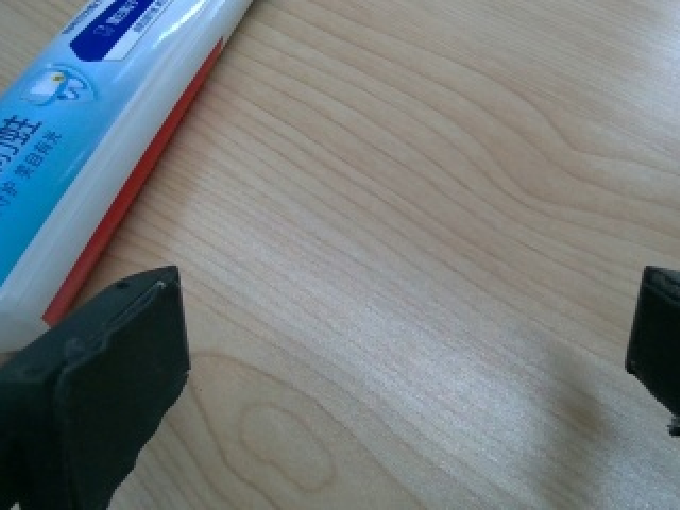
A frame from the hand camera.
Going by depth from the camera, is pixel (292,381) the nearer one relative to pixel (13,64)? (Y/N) Y
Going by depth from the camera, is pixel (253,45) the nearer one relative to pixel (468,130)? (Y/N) N
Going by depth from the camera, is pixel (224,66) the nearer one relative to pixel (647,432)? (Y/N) N
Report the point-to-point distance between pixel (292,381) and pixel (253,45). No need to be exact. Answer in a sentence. My estimate is 13 cm.
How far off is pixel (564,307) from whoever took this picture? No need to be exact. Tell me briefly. 12 cm, roughly.
